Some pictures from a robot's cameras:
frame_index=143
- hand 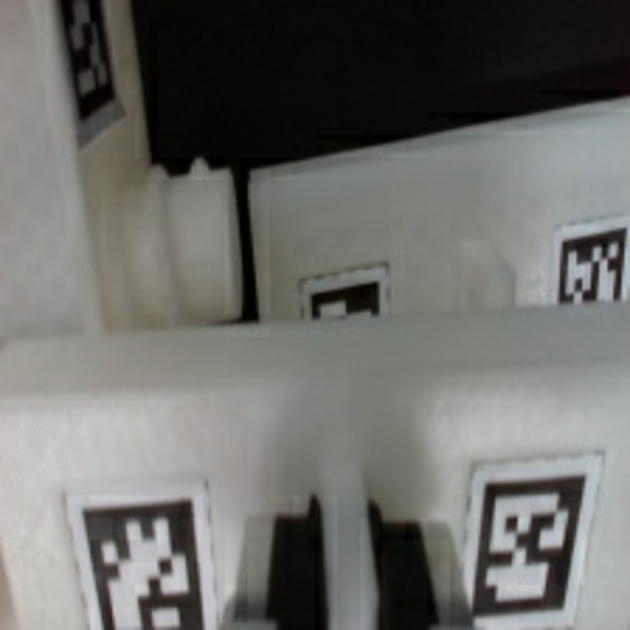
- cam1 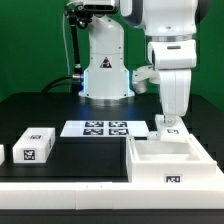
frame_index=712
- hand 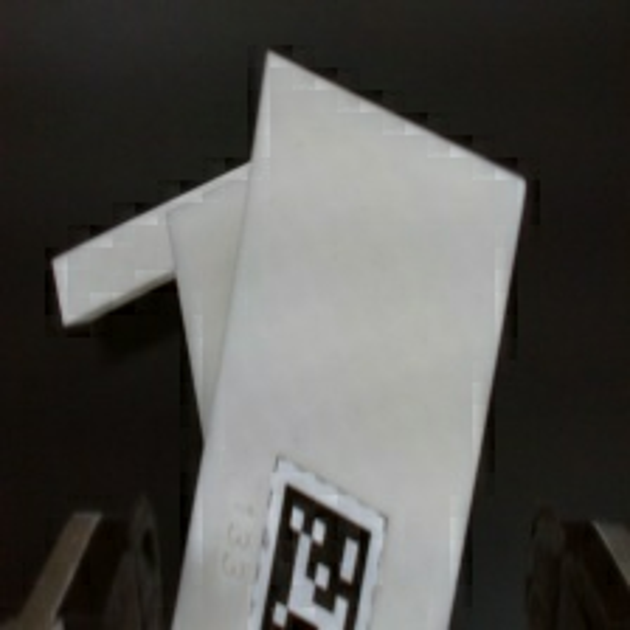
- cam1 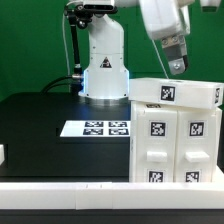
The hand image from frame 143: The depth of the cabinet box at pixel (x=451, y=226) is 127 millimeters.
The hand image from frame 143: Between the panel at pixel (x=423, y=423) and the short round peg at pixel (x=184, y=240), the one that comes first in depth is the panel.
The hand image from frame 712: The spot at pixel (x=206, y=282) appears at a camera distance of 130 millimeters.
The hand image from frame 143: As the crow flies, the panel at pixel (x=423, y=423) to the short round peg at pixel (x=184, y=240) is 55 millimeters.
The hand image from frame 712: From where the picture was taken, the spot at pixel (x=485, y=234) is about 97 millimeters away.
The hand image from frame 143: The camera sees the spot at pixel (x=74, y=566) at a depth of 76 millimeters.
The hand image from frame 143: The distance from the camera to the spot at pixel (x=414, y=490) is 75 millimeters.
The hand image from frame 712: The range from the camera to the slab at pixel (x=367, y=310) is 97 millimeters.
